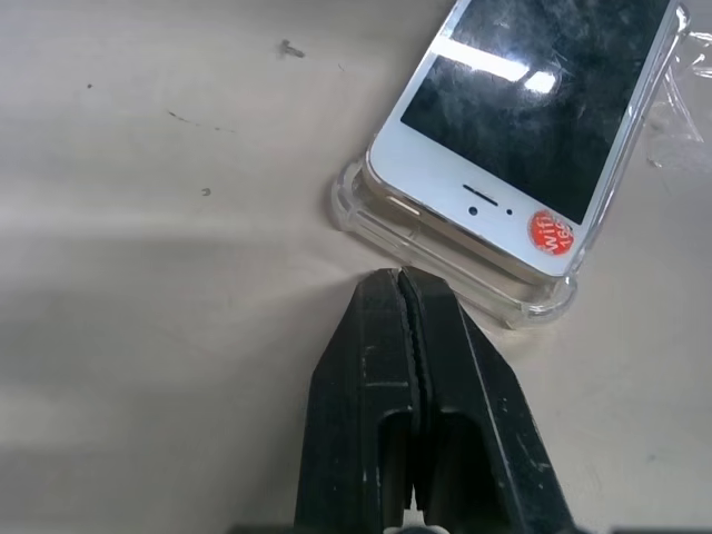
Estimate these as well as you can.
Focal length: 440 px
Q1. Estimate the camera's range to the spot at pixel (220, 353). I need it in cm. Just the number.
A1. 9.2

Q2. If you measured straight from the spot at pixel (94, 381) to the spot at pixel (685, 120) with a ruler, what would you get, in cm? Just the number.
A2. 16.3

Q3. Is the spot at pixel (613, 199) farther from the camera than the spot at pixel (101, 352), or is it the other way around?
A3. spot at pixel (613, 199)

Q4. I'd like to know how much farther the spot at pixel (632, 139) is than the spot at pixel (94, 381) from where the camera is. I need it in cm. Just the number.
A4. 2.7

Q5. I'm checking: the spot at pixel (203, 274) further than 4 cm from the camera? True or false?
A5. True

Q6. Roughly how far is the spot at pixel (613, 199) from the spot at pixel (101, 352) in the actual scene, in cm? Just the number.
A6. 12.4

